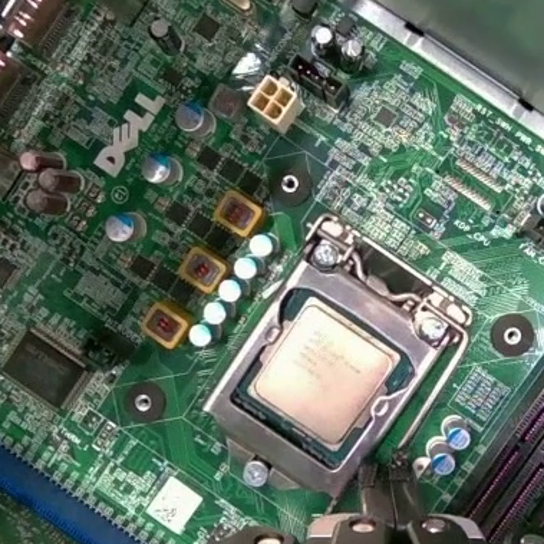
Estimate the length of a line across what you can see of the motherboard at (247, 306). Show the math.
Physical size ≈ 16.0 cm
Endpoints: (104, 522), (416, 55)
Size in the image = √((416 − 104)² + (522 − 55)²) = 562 px
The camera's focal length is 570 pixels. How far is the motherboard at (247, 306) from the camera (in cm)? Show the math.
Distance from the camera = focal length × physical size ÷ size in the image = 570 × 16.0 ÷ 562 = 16.2 cm
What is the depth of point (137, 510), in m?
0.162
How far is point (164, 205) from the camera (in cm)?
16.0
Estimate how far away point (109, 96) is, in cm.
16.1
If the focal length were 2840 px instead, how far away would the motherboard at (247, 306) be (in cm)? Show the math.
Distance from the camera = focal length × physical size ÷ size in the image = 2840 × 16.0 ÷ 562 = 80.9 cm
